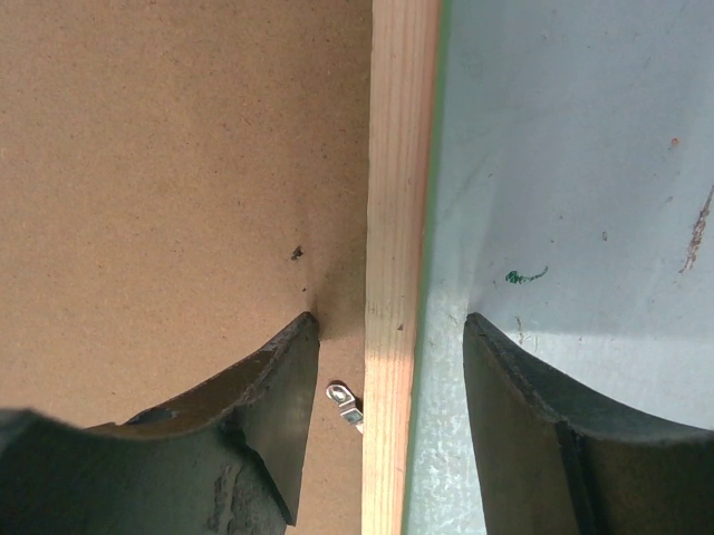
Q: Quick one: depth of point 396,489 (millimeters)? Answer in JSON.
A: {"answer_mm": 178}
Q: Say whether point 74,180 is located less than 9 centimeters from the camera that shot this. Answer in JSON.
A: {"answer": false}
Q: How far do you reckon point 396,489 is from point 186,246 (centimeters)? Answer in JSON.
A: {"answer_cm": 11.5}
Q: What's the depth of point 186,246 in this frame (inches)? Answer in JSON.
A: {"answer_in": 6.2}
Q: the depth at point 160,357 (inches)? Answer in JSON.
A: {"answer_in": 7.2}
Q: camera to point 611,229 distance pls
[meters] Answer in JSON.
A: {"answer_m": 0.125}
